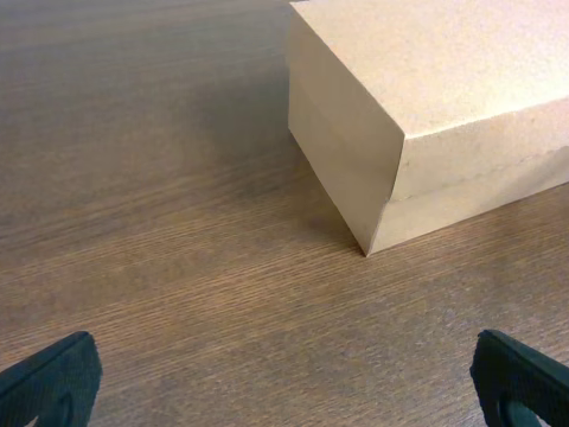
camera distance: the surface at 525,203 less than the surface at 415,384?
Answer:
No
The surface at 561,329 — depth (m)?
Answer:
0.213 m
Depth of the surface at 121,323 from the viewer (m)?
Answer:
0.216 m
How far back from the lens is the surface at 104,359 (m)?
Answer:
0.204 m
